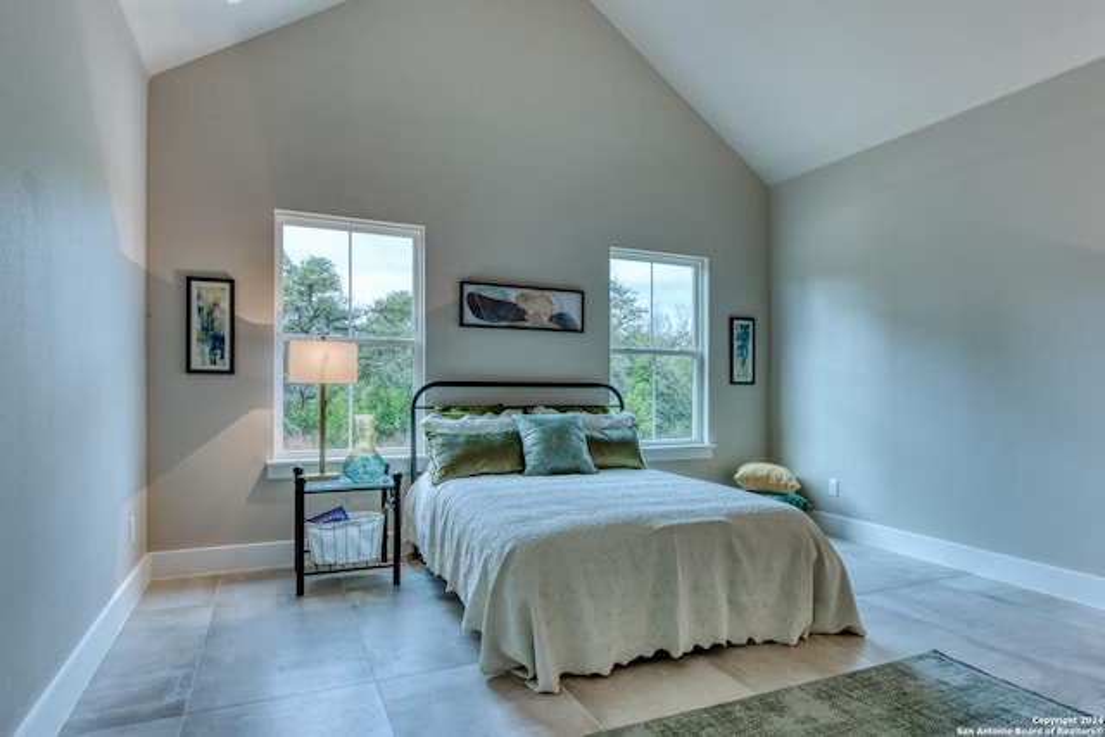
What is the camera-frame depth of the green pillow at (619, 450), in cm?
411.7
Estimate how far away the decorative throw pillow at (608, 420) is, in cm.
430.5
